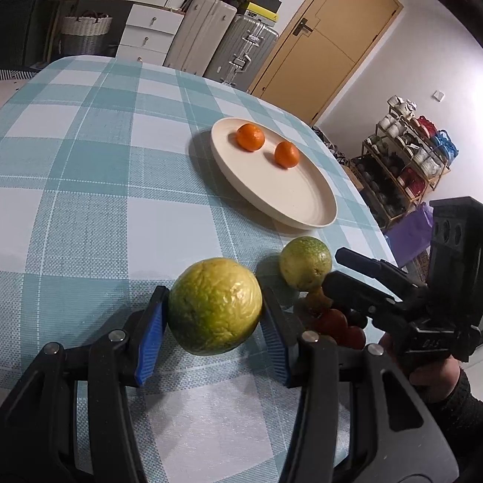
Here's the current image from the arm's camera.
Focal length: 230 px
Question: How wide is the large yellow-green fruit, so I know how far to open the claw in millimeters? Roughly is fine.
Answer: 45 mm

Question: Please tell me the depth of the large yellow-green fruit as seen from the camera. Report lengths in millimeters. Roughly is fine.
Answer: 96 mm

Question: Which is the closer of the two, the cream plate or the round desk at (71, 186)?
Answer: The round desk

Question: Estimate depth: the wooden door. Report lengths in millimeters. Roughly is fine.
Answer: 1911 mm

